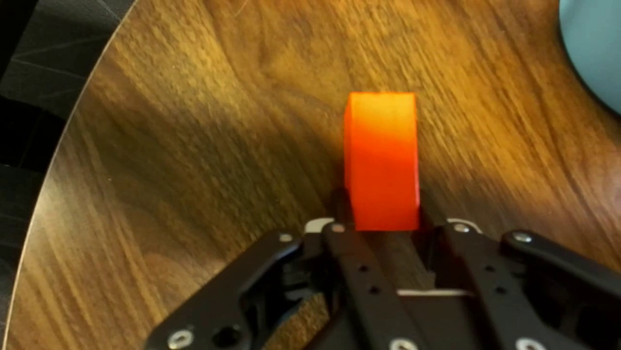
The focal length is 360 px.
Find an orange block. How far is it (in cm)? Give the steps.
Location: (380, 113)
Edge pixels: (379, 93), (383, 230)
Size in pixels = √((383 − 379)² + (230 − 93)²) = 137 px
Actual size ≈ 6.0 cm
Depth = focal length × actual size ÷ size in pixels = 360 × 6.0 ÷ 137 = 15.8 cm
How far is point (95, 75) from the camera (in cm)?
17.6
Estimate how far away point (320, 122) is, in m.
0.18
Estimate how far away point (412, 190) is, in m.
0.15
